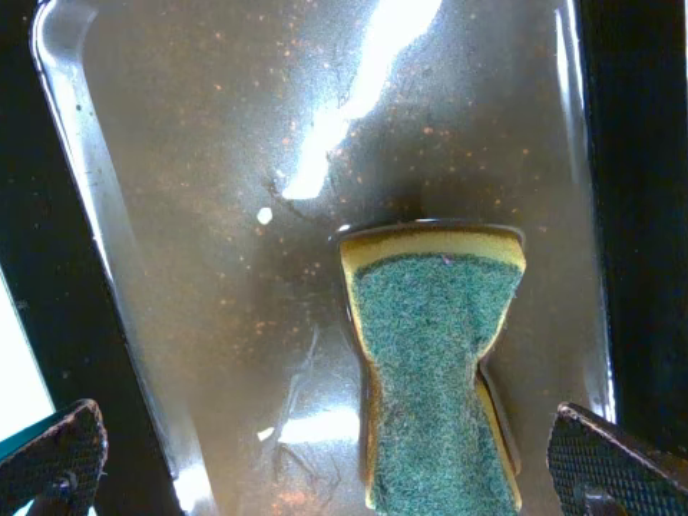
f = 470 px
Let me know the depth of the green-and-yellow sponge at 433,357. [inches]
Maybe 6 in.
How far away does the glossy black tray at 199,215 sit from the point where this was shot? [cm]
I'd estimate 16 cm.
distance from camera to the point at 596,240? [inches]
I'd say 6 in.
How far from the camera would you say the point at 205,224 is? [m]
Roughly 0.16 m.
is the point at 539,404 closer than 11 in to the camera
yes
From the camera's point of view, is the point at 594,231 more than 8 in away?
no
